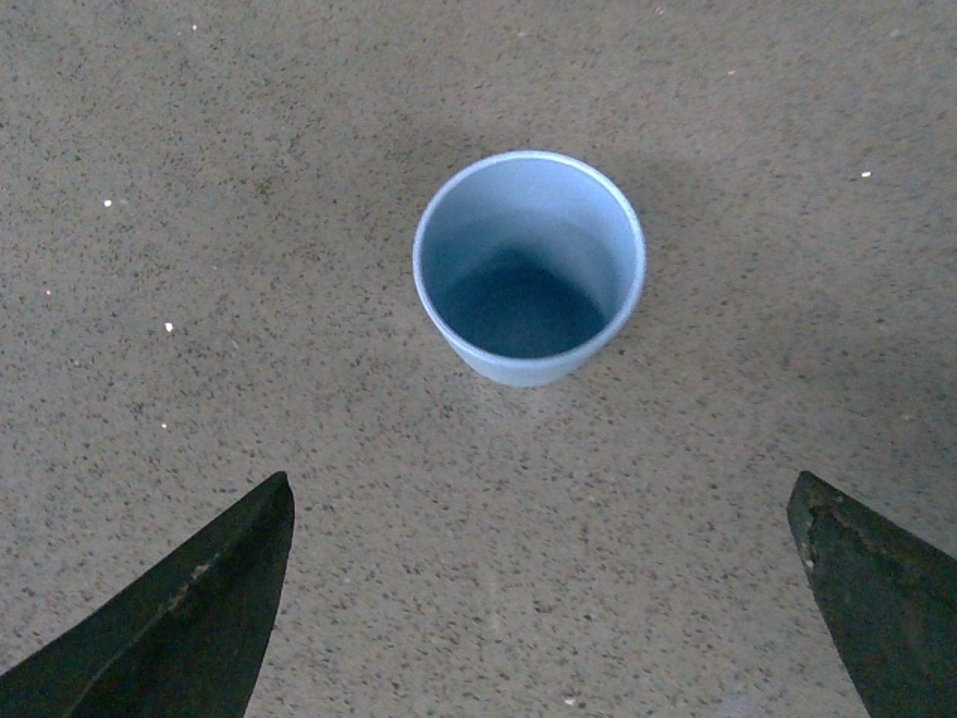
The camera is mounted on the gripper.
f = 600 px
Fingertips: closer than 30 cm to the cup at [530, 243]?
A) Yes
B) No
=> A
